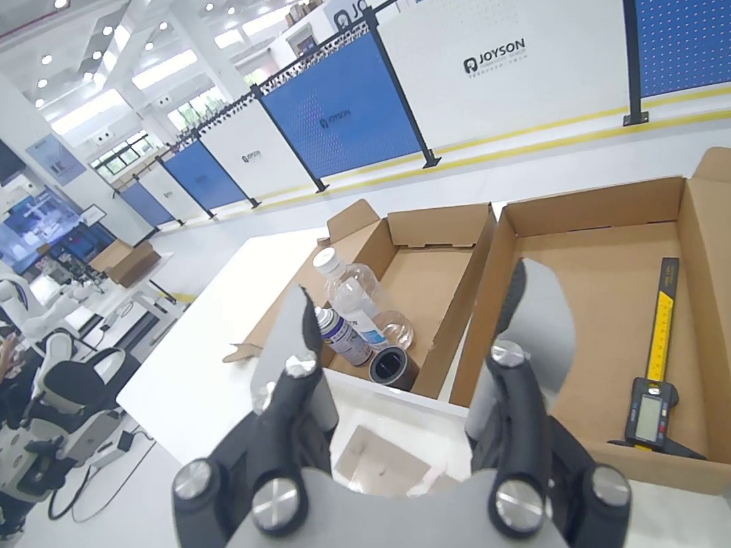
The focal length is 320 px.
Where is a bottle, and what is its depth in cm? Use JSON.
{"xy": [355, 294], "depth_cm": 37.9}
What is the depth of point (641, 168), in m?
1.596
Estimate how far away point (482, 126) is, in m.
2.377
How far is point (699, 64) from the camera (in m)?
1.570
